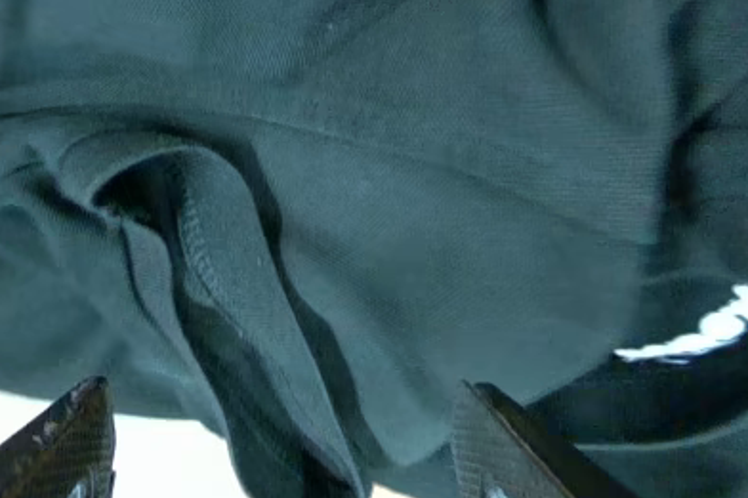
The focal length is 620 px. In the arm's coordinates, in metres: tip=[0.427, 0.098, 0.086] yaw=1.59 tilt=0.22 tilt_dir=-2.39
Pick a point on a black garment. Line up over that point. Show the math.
Black garment: pixel (344, 172)
Going straight down, the gripper lands at: (340, 240)
Offset right in the picture ≈ 0.000 m
Offset up in the picture ≈ 0.019 m
Picture right, in the arm's axes = (cos(yaw), sin(yaw)) = (cos(1.59), sin(1.59)) = (-0.019, 1.000)
Picture up, in the arm's axes = (-sin(yaw), cos(yaw)) = (-1.000, -0.019)
Move = offset right × picture right + offset up × picture up = 0.000 × (-0.019, 1.000) + 0.019 × (-1.000, -0.019) = (-0.019, 0.000) m
New position = tip + move = (0.427, 0.098) + (-0.019, 0.000) = (0.408, 0.098) m
Distance to move = √((-0.019)² + 0.000²) = 0.019 m
Already lined up (within 0.02 m)? 0.019 < 0.02, so yes
